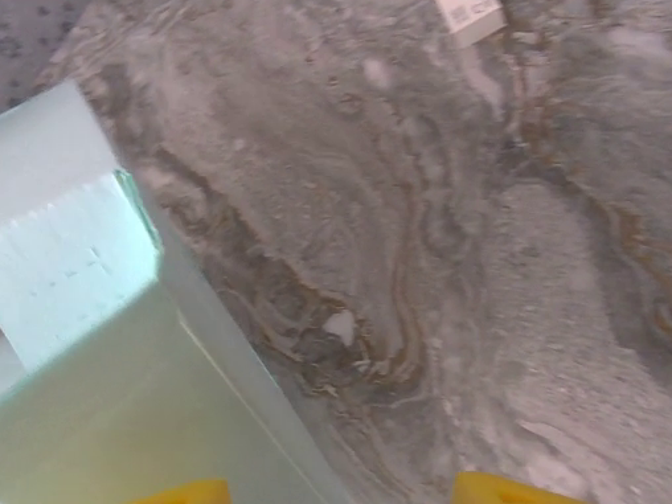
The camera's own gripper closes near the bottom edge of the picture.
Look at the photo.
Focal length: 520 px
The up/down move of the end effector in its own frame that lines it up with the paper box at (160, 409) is 0.6 inches up.
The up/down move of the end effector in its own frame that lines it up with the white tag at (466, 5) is 4.1 inches up.
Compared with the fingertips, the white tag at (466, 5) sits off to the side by 3.2 inches right.
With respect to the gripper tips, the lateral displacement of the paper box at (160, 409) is 1.2 inches left.
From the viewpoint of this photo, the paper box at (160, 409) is 3.6 inches away.
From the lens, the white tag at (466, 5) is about 12.4 inches away.
